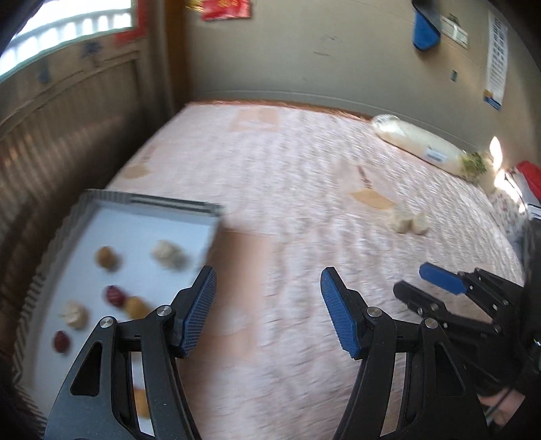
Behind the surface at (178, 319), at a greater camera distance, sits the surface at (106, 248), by 10.7 centimeters.
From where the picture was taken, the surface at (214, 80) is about 60.9 centimeters away.
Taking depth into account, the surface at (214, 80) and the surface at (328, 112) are 43.3 centimeters apart.
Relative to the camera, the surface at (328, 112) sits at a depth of 48.4 centimeters.
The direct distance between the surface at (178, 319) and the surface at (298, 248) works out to 16.3 centimeters.
